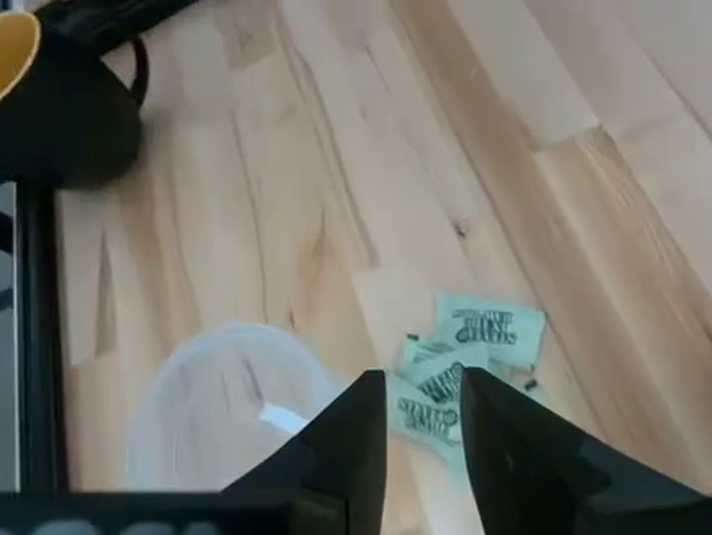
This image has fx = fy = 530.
Query: Would sliding the mug a little leftward in the image bring it nearer to the pale green packet at (x=476, y=320)? Return JSON.
Result: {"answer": "no"}
Query: If the picture were gradually cropped from its left side, which of the pale green packet at (x=476, y=320) or the mug would survive longer? Return JSON.
Result: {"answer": "the pale green packet"}
Query: Which of the mug or the pale green packet at (x=476, y=320) survives longer if the picture is cropped downward from its top? Return JSON.
Result: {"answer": "the pale green packet"}
Query: Calling sorted(objects, key=lambda o: o.y) on pixel coordinates with y pointing down, which is first, the mug or the pale green packet at (x=476, y=320)? Return JSON.
Result: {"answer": "the mug"}
